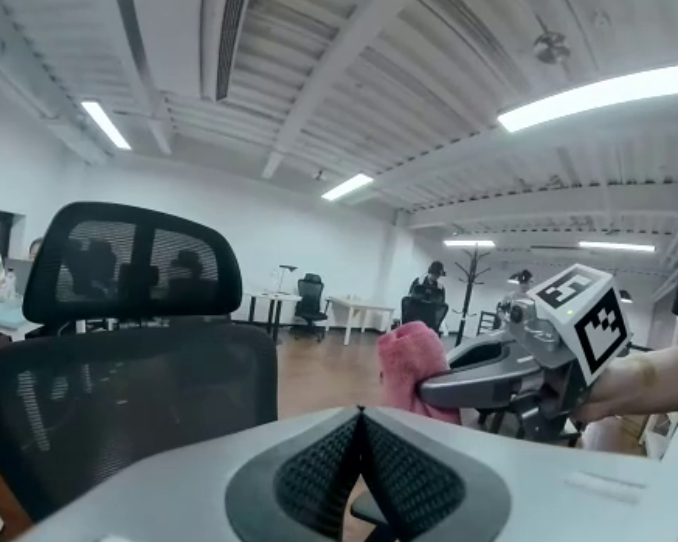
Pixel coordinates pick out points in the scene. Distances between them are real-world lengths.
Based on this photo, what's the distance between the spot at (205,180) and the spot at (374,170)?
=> 261.6 centimeters.
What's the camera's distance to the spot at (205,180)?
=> 341.9 centimeters.
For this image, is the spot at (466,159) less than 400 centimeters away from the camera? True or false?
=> True.
